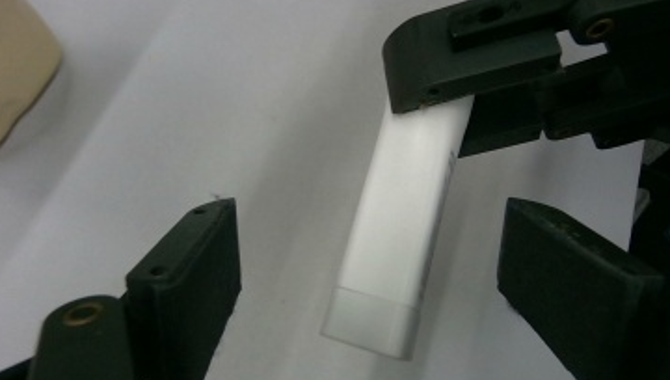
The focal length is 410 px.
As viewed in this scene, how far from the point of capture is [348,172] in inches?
7.98

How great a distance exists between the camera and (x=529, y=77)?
95 mm

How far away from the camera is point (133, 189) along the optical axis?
195mm

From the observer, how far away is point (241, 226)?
19.1 cm

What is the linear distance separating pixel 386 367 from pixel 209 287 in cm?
11.8

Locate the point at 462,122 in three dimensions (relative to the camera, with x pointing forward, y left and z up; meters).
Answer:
(0.105, -0.033, 0.018)

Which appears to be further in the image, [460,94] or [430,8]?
[430,8]

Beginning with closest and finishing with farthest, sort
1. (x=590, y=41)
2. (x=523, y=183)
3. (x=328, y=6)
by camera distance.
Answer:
(x=590, y=41), (x=523, y=183), (x=328, y=6)

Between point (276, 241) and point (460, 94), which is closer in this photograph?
point (460, 94)

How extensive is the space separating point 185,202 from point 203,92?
62 mm

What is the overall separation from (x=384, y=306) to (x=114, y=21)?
0.750 feet

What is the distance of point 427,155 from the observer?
0.328ft

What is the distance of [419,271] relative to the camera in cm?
9.3

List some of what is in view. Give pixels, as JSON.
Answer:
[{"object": "clear cap", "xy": [371, 319]}]

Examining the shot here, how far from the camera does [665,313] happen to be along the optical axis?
0.208 feet

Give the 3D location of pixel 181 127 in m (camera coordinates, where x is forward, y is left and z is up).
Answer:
(0.207, 0.078, 0.032)

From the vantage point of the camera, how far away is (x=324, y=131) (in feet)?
0.689

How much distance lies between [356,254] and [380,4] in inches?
7.61
